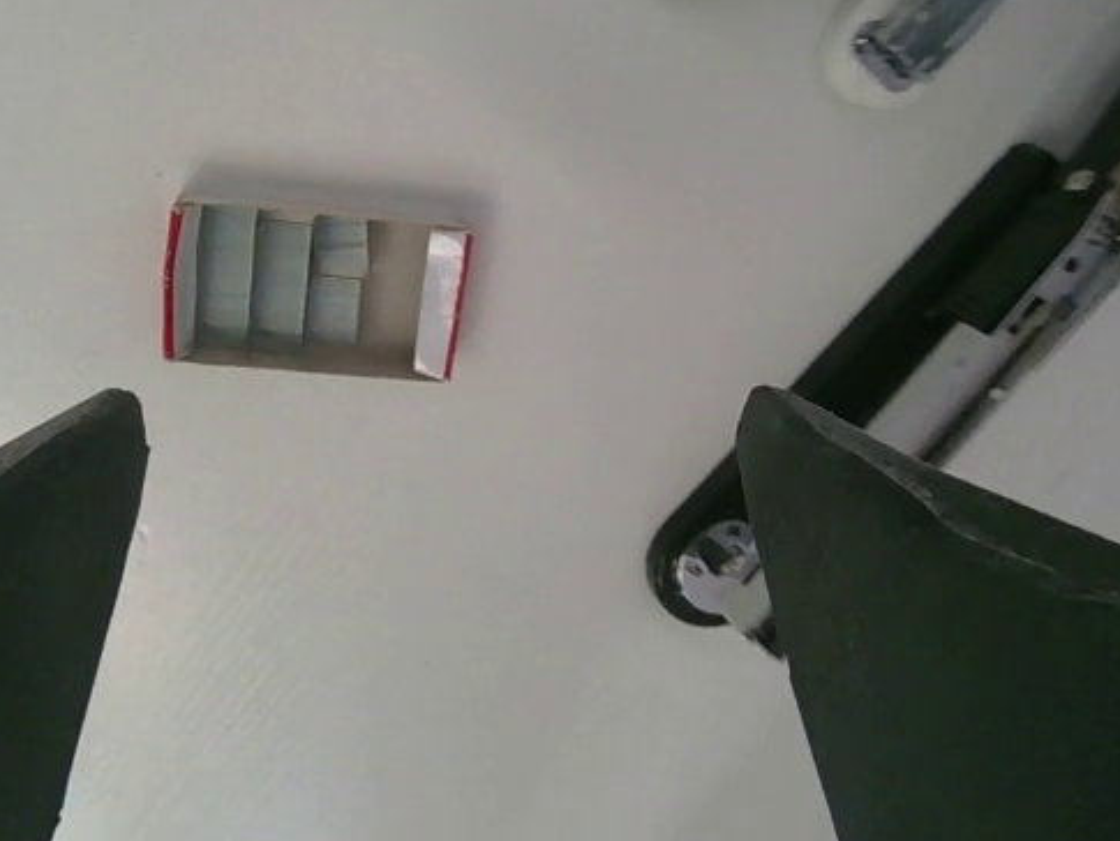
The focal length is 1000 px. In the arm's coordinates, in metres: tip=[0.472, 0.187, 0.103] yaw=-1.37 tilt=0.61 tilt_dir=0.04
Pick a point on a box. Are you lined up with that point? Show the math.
Box: pixel (303, 289)
Where the gripper would land, going straight down: (398, 256)
Offset right in the image ≈ -0.022 m
Offset up in the image ≈ -0.008 m
Image right, in the arm's axes = (cos(yaw), sin(yaw)) = (cos(-1.37), sin(-1.37)) = (0.199, -0.980)
Image up, in the arm's axes = (-sin(yaw), cos(yaw)) = (0.980, 0.199)
Move = offset right · image right + offset up · image up = -0.022 · (0.199, -0.980) + (-0.008) · (0.980, 0.199) = (-0.012, 0.020) m
New position = tip + move = (0.472, 0.187) + (-0.012, 0.020) = (0.460, 0.207) m
Length of the move = √((-0.012)² + 0.020²) = 0.023 m
Lined up (within 0.02 m)? 0.023 ≥ 0.02, so no
